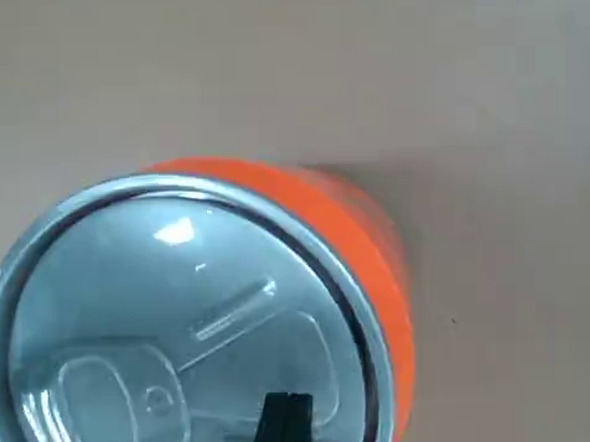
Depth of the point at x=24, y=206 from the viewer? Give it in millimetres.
It's about 418 millimetres away.
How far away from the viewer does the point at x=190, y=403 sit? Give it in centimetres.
The point at x=190, y=403 sits about 17.2 centimetres away.
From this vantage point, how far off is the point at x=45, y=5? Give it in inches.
I'd say 15.8 inches.
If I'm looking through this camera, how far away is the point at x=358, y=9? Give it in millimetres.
It's about 351 millimetres away.
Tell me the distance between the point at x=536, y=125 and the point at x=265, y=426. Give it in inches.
Best guess: 11.6 inches.
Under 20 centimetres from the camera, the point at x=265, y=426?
Yep.
